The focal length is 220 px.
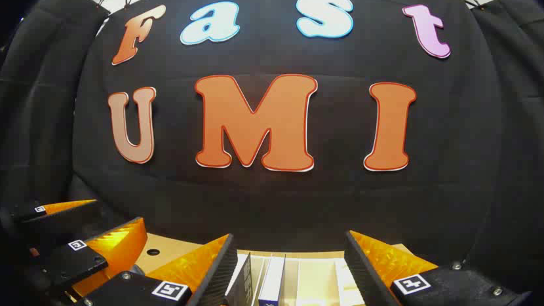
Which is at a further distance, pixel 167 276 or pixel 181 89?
pixel 181 89

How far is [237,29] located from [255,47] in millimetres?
103

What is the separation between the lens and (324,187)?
1.999ft

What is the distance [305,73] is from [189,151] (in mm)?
432

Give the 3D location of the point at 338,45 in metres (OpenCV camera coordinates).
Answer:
(0.186, -0.349, 0.509)

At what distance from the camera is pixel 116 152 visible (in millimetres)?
678

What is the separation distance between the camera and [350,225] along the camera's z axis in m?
0.645

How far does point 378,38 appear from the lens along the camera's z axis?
0.490 m

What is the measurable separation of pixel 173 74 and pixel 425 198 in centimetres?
97.7

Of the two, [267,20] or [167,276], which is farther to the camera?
[267,20]

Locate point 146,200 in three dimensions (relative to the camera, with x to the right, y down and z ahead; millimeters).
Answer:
(-503, 216, 716)

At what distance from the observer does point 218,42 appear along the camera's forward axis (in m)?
0.548

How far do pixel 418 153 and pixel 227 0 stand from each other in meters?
0.852

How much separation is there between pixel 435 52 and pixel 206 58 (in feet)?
2.495

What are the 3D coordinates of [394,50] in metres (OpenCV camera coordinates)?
(0.370, -0.355, 0.491)

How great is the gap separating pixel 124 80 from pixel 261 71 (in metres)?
0.538

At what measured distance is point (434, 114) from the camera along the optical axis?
1.693 ft

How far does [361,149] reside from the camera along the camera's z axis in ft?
1.848

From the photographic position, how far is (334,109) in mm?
541

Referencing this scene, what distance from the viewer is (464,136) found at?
51.5 cm

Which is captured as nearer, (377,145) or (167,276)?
(167,276)
